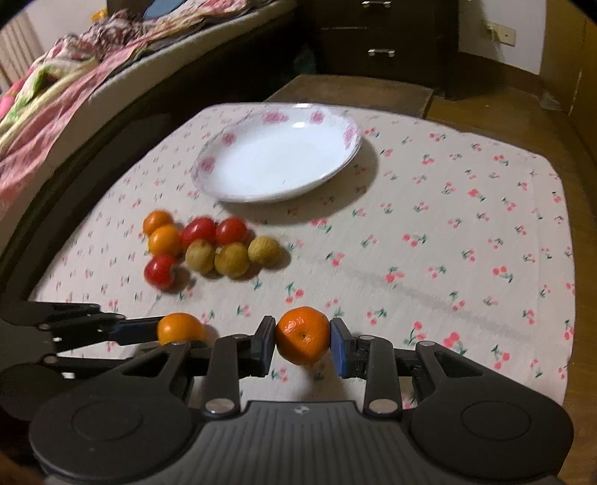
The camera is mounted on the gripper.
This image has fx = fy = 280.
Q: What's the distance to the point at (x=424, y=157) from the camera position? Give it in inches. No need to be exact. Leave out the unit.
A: 11
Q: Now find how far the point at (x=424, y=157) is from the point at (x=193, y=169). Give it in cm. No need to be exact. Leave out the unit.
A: 25
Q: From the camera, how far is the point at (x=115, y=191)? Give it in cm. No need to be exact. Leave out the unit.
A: 35
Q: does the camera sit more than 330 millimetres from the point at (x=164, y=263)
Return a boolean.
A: false
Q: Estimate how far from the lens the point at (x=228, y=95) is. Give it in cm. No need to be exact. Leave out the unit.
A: 60
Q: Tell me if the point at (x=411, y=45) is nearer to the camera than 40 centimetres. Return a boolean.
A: false
